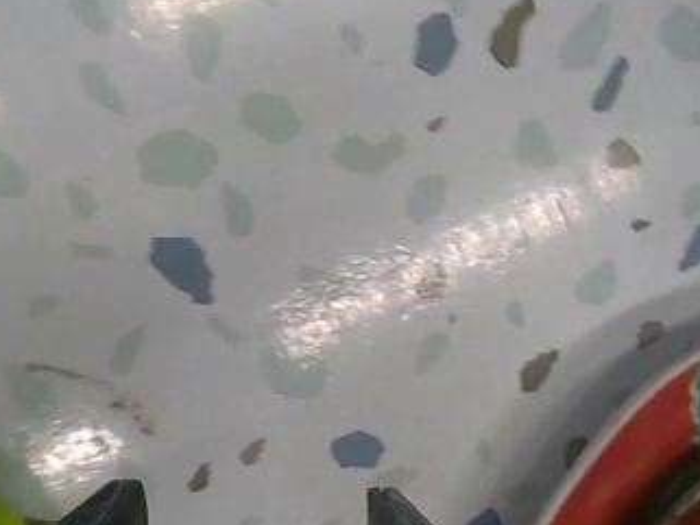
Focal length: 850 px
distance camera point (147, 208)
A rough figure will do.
Point (147, 208) appears at a camera distance of 9 inches.
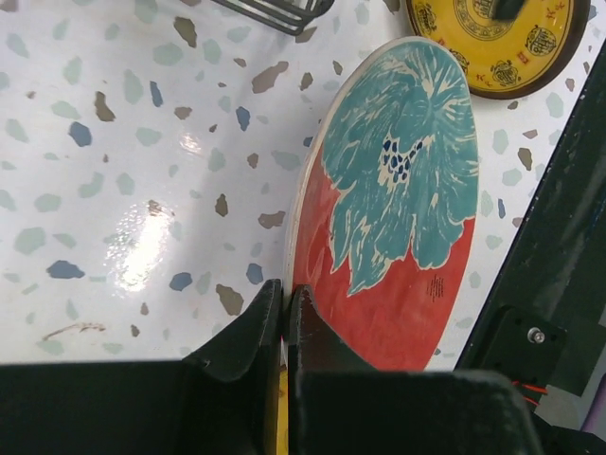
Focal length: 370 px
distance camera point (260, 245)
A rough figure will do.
Point (260, 245) appears at a camera distance of 10 inches.
